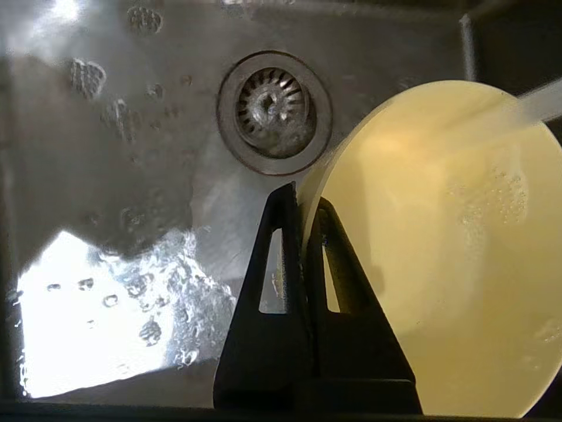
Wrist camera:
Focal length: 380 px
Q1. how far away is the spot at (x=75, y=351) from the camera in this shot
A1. 0.289 m

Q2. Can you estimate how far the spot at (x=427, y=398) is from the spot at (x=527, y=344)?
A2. 0.043 m

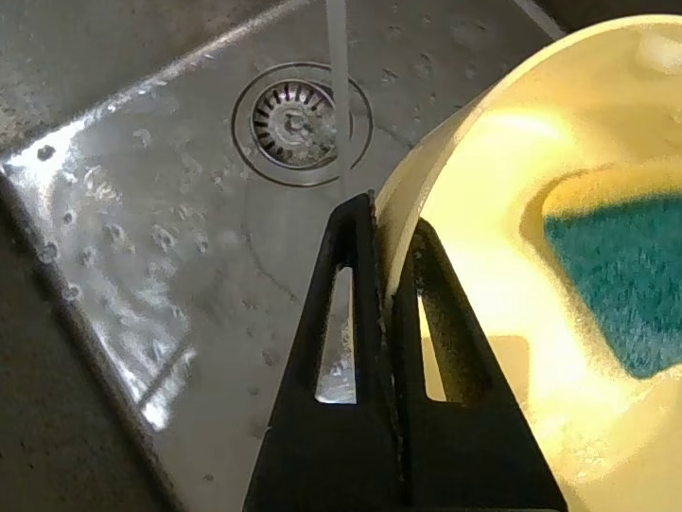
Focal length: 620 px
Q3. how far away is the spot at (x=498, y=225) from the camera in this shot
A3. 0.162 m

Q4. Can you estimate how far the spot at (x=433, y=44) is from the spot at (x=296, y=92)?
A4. 0.112 m

